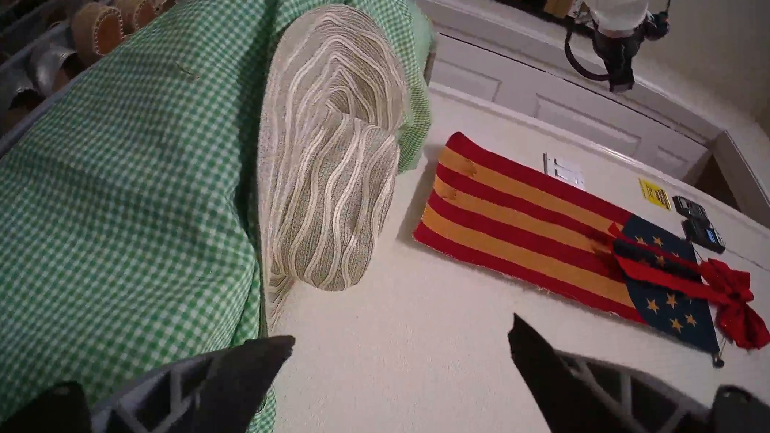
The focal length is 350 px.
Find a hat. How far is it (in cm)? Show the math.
Location: (332, 178)
Edge pixels: (309, 285), (348, 6)
Apparent span = sqrt((348 - 309)^2 + (285 - 6)^2) = 282 px
Physical span: about 26.4 cm
Distance from the camera = focal length * physical span / apparent span = 350 * 26.4 / 282 = 32.8 cm
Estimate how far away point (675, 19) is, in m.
1.677
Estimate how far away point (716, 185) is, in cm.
158.6
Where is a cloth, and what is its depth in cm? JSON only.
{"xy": [88, 224], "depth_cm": 18.4}
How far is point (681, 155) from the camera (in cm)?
165.9
